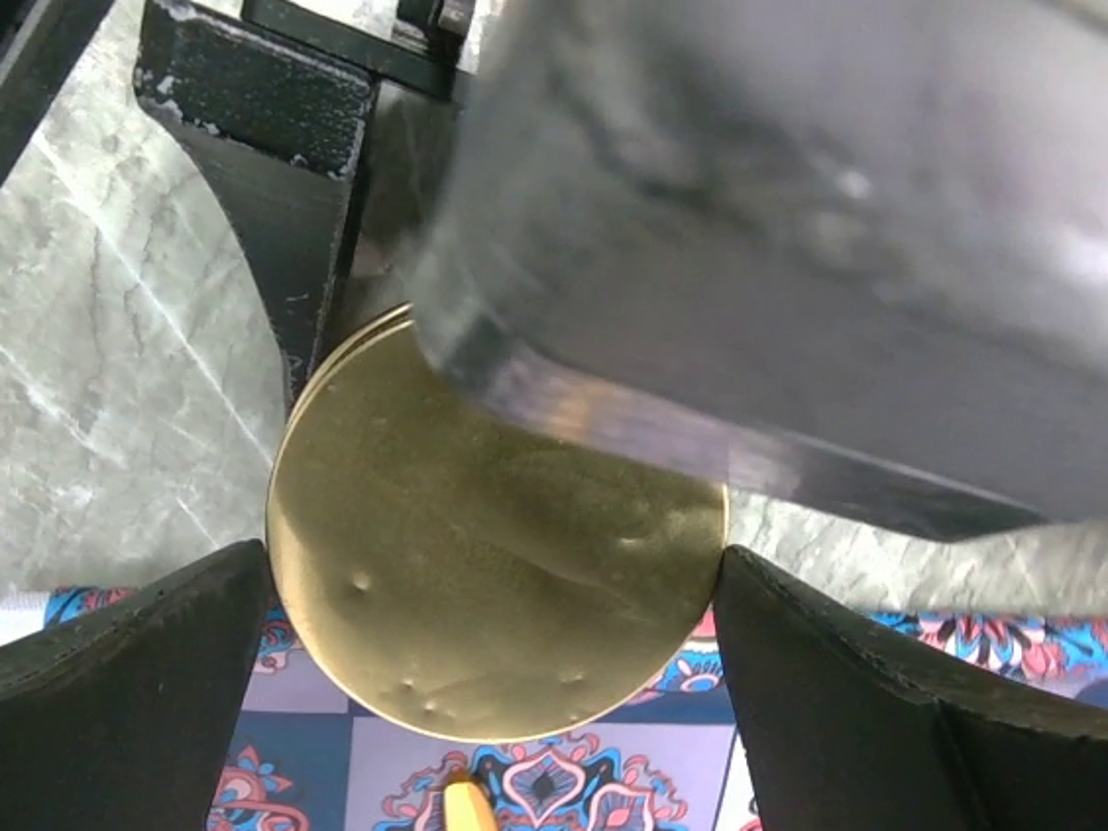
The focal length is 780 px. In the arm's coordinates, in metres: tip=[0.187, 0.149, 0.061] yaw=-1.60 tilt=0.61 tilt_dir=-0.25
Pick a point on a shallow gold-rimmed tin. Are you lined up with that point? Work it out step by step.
Shallow gold-rimmed tin: pixel (488, 578)
Going straight down, the gripper lands at: (483, 562)
Offset right in the image ≈ 0.000 m
Offset up in the image ≈ 0.003 m
Image right, in the arm's axes = (cos(yaw), sin(yaw)) = (cos(-1.60), sin(-1.60)) = (-0.029, -1.000)
Image up, in the arm's axes = (-sin(yaw), cos(yaw)) = (1.000, -0.029)
Move = offset right × image right + offset up × image up = 0.000 × (-0.029, -1.000) + 0.003 × (1.000, -0.029) = (0.003, 0.000) m
Target = tip + move = (0.187, 0.149) + (0.003, 0.000) = (0.190, 0.149) m
Length of the move = √(0.003² + 0.000²) = 0.003 m
Lined up (within 0.02 m)? 0.003 < 0.02, so yes
